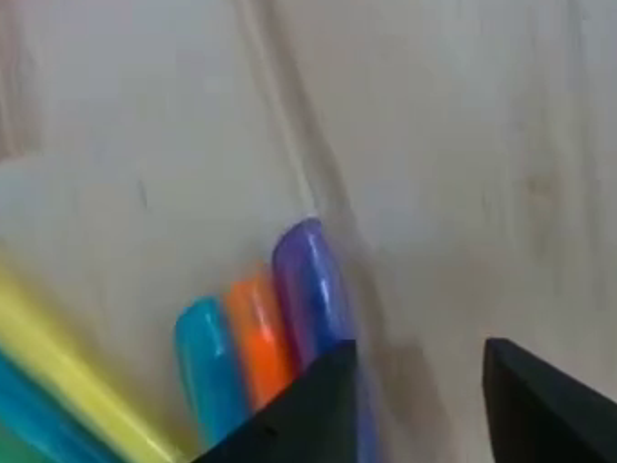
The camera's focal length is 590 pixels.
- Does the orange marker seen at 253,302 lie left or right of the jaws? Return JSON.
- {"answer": "left"}
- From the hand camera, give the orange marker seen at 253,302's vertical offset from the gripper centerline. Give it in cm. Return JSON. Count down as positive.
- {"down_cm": -0.6}
